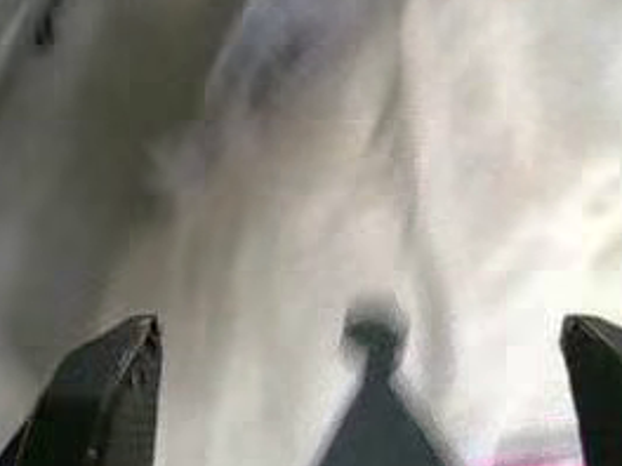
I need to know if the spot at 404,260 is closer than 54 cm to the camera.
Yes.

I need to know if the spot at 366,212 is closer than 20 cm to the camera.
No.

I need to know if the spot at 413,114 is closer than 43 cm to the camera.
Yes.

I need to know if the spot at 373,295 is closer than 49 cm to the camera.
Yes.

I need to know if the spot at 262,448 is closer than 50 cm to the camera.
Yes.

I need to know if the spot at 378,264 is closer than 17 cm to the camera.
No.

